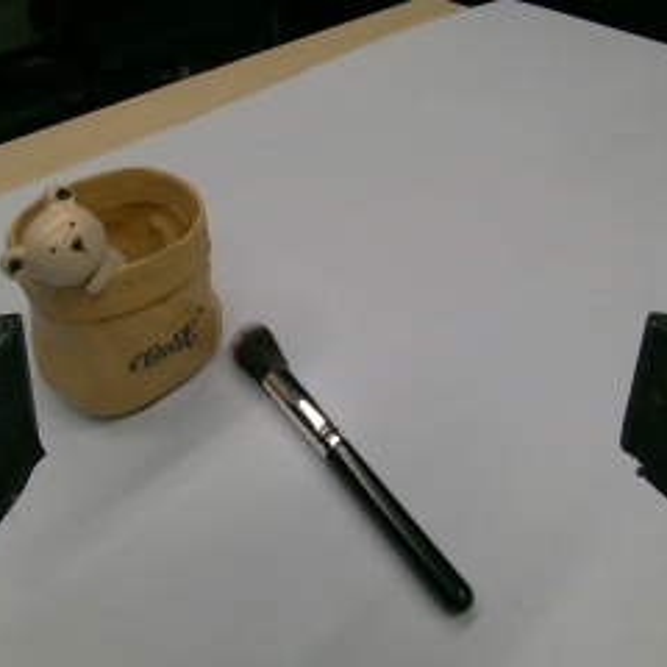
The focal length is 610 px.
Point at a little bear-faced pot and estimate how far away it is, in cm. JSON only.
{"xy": [120, 287], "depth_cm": 21.6}
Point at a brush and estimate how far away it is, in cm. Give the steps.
Pixel: (346, 462)
Edge pixels: (241, 331), (462, 613)
Apparent size = sqrt((462 - 241)^2 + (613 - 331)^2) = 358 px
True size ≈ 14.4 cm
Distance = focal length * true size / apparent size = 610 * 14.4 / 358 = 24.5 cm
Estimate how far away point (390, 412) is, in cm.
25.9
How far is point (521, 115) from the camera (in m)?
0.44
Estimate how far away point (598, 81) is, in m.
0.48
